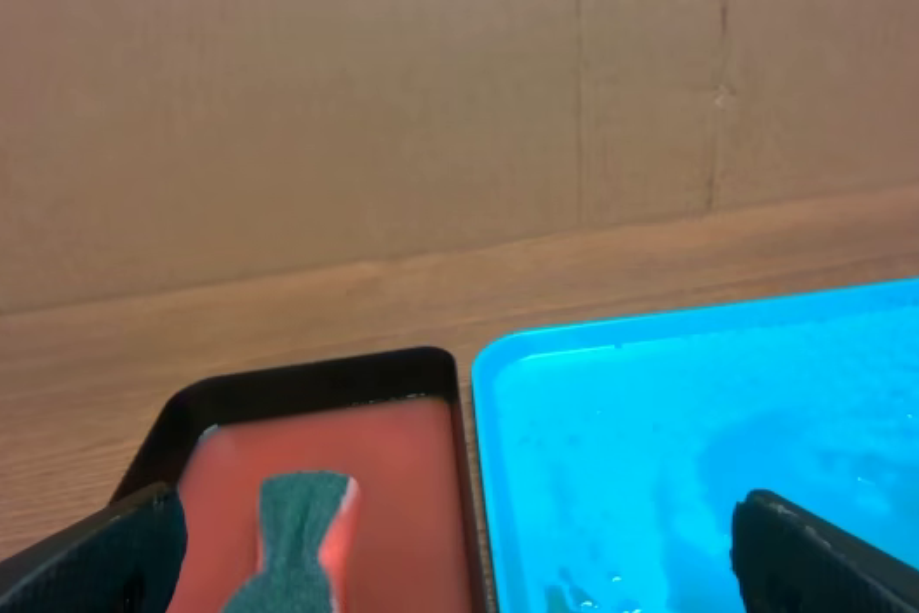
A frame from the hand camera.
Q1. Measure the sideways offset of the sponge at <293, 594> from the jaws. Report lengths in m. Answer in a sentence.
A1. Seen from the wrist camera, the sponge at <293, 594> is offset from the fingertips by 0.072 metres to the left.

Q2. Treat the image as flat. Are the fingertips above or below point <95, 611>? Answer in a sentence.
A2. The fingertips appear above point <95, 611> in the image.

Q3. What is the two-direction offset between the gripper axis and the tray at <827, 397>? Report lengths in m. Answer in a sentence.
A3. The sideways and vertical offset from the gripper's axis to the tray at <827, 397> is 0.225 metres to the right and 0.124 metres down.

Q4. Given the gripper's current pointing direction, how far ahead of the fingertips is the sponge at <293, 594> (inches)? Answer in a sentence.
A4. The gripper's remaining advance to be level with the sponge at <293, 594> is 3.7 inches.

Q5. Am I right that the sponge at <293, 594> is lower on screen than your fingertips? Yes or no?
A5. Yes.

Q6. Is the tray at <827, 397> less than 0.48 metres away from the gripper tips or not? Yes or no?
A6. Yes.

